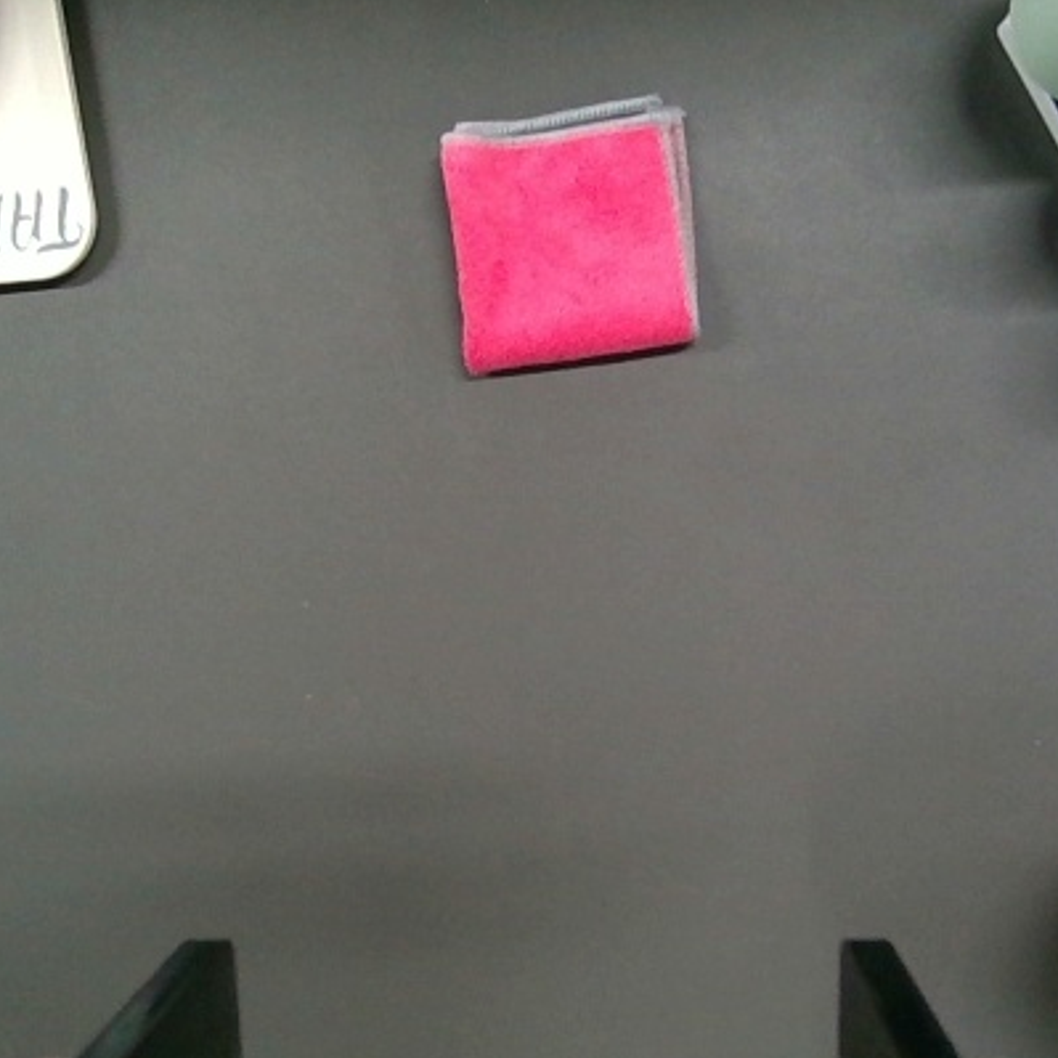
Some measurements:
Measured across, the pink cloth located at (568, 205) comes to 0.116m.
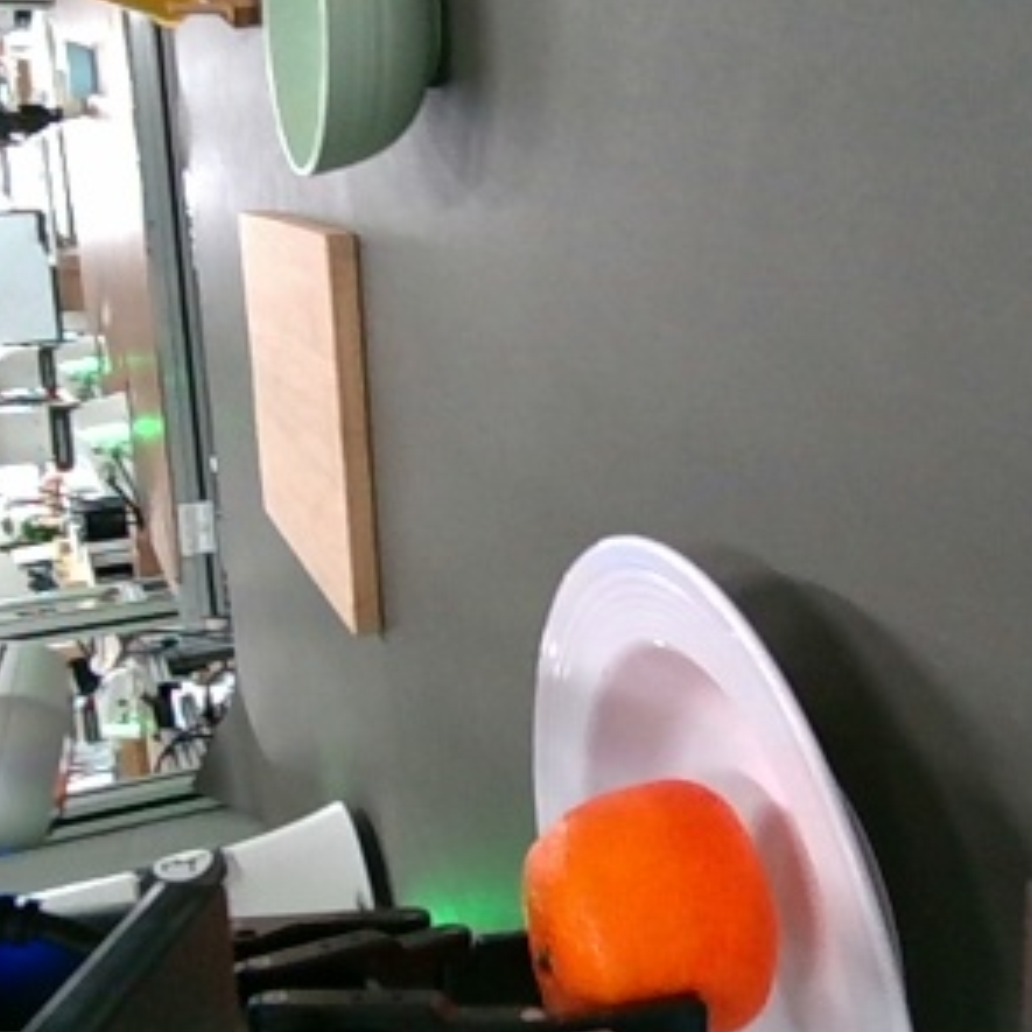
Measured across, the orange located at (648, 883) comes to 0.064m.
